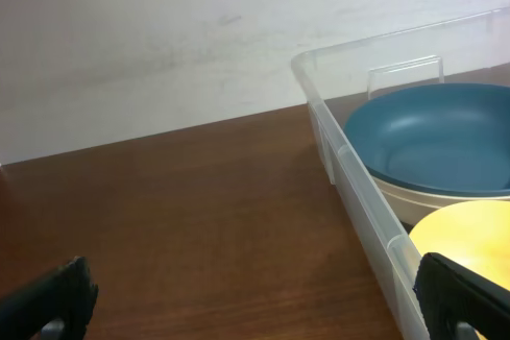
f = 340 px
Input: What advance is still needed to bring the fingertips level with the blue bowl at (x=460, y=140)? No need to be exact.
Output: Still 27 centimetres.
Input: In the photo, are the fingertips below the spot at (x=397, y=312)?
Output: No.
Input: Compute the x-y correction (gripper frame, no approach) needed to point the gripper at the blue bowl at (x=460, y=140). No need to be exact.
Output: The gripper should go 22 centimetres to the right and 8 centimetres down.
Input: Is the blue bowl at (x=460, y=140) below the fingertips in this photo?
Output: No.
